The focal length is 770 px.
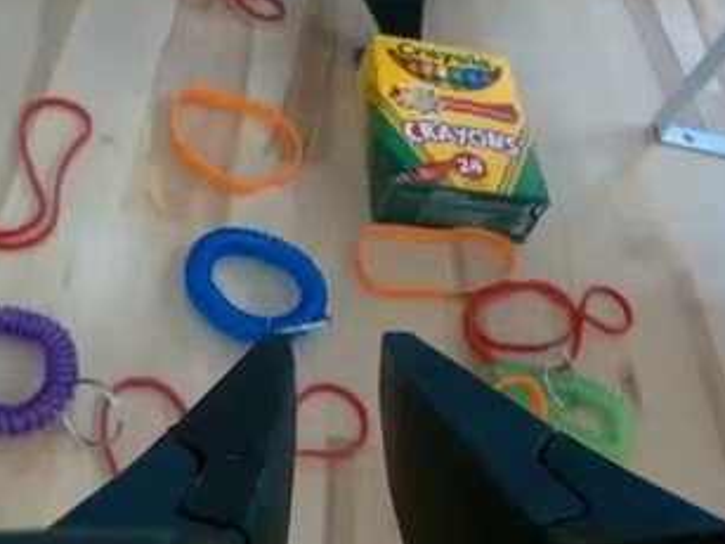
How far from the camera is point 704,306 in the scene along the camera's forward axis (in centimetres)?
36.9

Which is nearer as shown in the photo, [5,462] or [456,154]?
[5,462]

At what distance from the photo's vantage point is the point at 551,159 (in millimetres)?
399

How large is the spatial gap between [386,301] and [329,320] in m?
0.032

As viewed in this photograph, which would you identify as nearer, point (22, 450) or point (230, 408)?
point (230, 408)

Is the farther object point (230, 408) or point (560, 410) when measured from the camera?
point (560, 410)

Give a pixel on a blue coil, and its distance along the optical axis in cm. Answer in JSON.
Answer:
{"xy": [253, 280], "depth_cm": 29.8}

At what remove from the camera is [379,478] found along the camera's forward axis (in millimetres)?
268

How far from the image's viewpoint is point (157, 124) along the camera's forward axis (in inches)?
13.01

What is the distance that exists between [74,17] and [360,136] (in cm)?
14.9

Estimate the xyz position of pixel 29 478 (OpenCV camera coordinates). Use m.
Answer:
(-0.102, 0.064, 0.229)

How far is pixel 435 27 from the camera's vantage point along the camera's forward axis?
43.7 cm

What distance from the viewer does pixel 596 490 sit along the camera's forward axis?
2.67 inches

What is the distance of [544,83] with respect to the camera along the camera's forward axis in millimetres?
436

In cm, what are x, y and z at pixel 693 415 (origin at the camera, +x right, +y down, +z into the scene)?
(13.3, 5.8, 32.9)

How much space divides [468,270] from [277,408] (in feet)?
0.859

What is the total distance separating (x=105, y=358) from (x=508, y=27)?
1.040 feet

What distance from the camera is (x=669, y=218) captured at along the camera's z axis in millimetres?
399
